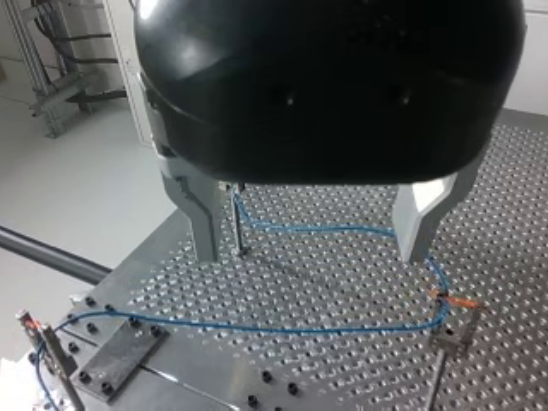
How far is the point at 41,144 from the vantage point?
89.30 inches

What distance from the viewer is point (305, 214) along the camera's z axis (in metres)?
0.74

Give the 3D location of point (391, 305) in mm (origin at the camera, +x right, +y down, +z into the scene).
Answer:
(135, 116, 599)

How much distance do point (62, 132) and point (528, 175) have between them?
6.759ft

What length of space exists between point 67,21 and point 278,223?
73.27 inches

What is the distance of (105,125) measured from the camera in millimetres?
2358

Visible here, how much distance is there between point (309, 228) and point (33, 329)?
396 mm

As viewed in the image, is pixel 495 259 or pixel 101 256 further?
pixel 101 256

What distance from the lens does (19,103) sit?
257.4 centimetres

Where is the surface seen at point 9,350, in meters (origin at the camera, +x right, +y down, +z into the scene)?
(-0.756, 0.414, 1.478)

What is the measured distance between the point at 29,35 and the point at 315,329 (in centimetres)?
202.4

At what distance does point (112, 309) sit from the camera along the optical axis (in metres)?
0.61

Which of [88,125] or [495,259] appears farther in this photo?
[88,125]

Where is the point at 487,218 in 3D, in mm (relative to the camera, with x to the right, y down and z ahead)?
(289, 18, 709)

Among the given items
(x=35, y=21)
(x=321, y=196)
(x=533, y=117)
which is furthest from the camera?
(x=35, y=21)

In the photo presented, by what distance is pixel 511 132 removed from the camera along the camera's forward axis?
87.4 cm

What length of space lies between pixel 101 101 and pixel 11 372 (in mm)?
2158

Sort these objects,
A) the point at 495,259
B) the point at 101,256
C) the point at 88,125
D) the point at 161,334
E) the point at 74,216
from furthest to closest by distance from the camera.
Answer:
1. the point at 88,125
2. the point at 74,216
3. the point at 101,256
4. the point at 495,259
5. the point at 161,334

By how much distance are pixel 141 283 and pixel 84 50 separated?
6.299 feet

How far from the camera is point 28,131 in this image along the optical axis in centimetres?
236.4

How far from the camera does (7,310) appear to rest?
159.0cm

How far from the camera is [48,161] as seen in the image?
2.16m
